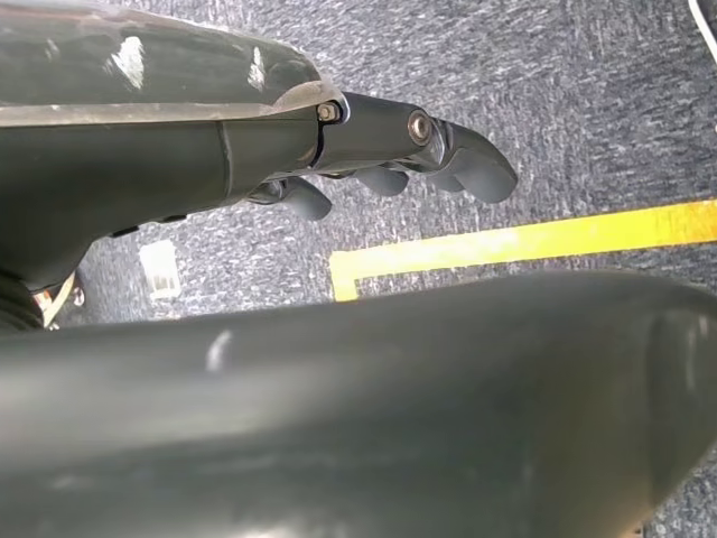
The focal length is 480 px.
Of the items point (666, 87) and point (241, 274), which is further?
point (241, 274)

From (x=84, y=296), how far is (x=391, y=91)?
0.99 meters

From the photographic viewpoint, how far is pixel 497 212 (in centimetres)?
66.5

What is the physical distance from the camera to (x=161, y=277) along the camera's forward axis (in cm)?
109.9

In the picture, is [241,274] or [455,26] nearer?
[455,26]

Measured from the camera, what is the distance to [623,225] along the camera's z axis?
1.873ft

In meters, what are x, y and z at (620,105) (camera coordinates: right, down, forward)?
(0.312, -0.195, 0.562)

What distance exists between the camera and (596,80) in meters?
0.57

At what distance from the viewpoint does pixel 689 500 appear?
22.24 inches

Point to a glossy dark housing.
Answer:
[103,67]

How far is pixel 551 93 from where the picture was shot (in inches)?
23.81

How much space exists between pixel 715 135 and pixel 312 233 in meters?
0.59

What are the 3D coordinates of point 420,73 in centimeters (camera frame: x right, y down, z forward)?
(9.1, -28.4, 69.9)

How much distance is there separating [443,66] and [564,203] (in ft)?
0.85

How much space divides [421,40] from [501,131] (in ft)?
0.59

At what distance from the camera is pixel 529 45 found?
0.61 m

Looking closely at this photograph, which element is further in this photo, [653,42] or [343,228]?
[343,228]

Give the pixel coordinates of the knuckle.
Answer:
[371, 118]

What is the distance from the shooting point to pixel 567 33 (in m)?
0.59
